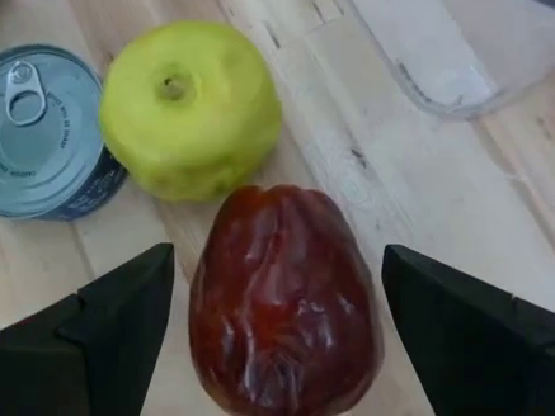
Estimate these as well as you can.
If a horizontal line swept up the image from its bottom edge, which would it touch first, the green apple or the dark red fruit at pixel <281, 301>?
the dark red fruit

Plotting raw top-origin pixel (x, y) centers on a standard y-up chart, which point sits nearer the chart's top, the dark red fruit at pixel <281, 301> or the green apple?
the dark red fruit

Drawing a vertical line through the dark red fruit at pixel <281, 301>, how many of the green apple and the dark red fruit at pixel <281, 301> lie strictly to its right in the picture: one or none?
none

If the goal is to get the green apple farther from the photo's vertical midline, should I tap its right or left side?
right

